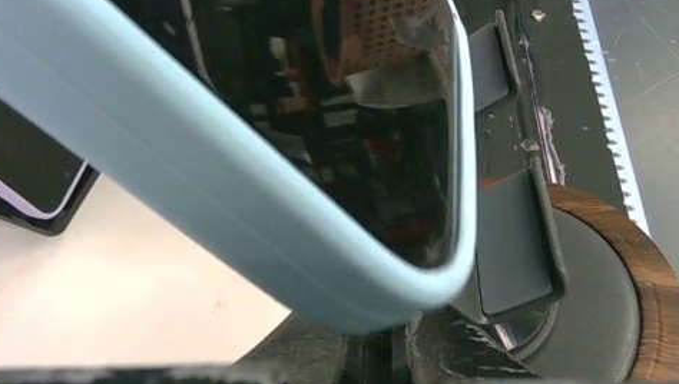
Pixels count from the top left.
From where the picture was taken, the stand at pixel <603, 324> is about 13 cm away.
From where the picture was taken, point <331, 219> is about 7 cm away.
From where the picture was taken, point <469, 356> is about 8 cm away.
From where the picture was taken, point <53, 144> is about 37 cm away.
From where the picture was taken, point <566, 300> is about 14 cm away.
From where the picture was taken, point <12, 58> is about 6 cm away.
